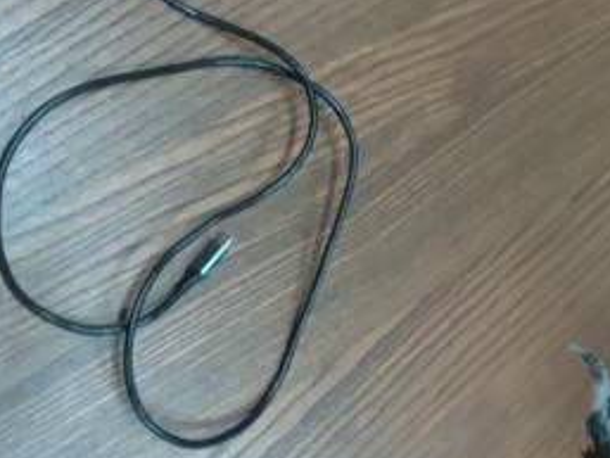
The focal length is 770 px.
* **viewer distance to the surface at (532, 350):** 558 mm
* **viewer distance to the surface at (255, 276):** 459 mm
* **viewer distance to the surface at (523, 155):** 553 mm
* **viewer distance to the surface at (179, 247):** 419 mm
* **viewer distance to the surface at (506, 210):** 546 mm
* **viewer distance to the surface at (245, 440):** 459 mm
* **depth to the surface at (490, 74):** 539 mm
